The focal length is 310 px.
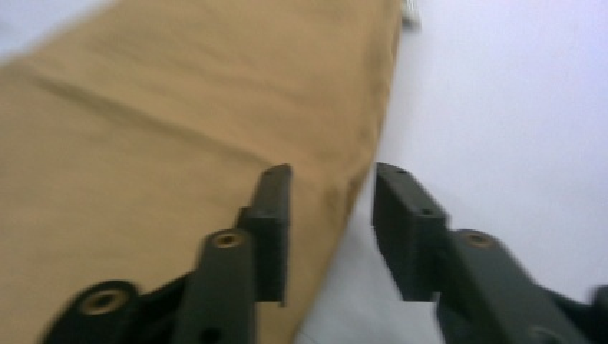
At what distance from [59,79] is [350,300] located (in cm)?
16.0

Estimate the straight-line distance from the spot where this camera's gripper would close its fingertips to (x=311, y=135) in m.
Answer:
0.022

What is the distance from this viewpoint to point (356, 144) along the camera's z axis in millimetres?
115

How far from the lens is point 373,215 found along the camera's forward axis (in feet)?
0.309

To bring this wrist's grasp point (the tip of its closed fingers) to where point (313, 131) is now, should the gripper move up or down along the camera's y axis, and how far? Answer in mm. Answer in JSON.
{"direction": "up", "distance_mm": 22}

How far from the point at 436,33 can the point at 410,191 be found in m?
0.134

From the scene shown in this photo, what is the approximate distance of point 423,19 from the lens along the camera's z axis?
0.587 ft

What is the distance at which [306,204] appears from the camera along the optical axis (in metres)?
0.102

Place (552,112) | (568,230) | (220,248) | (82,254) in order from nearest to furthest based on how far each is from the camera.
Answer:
1. (220,248)
2. (82,254)
3. (568,230)
4. (552,112)

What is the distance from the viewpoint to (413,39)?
0.171 meters

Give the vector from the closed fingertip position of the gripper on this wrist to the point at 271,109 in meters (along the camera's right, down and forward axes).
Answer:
(-0.022, -0.032, 0.014)

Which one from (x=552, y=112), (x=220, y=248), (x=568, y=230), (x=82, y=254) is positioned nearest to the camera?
(x=220, y=248)

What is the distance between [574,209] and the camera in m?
0.124

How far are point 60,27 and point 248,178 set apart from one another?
0.150 metres

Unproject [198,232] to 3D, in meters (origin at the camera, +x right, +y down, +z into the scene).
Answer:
(-0.034, 0.020, 0.101)

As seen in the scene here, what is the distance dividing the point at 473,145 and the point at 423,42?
68 millimetres

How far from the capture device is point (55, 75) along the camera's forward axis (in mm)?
144

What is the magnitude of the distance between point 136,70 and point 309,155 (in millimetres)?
93

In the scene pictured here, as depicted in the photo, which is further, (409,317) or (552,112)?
(552,112)

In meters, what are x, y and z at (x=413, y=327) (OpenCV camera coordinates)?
(0.038, 0.054, 0.107)

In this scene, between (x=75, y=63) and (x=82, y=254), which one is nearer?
(x=82, y=254)

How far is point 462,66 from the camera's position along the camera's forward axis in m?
0.161

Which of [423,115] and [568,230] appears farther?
[423,115]

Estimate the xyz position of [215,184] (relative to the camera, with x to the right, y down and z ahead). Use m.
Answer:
(-0.031, 0.004, 0.110)

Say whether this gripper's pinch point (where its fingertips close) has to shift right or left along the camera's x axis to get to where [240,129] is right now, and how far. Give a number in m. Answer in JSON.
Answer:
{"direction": "left", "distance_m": 0.033}

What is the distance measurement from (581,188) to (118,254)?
17.8cm

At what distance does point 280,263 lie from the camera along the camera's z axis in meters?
0.072
